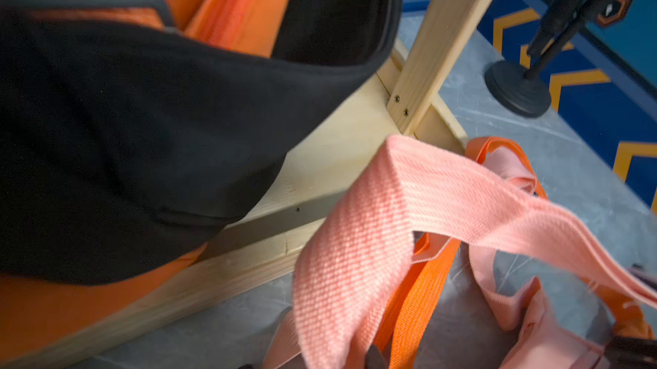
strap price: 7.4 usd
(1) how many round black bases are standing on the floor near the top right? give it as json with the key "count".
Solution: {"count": 1}
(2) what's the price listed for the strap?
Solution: the strap is listed at 7.4 usd.
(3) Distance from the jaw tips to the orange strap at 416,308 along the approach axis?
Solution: 86 mm
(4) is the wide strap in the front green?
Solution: no, it's pink.
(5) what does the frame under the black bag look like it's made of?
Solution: it looks like it's made of light, unpainted wood.
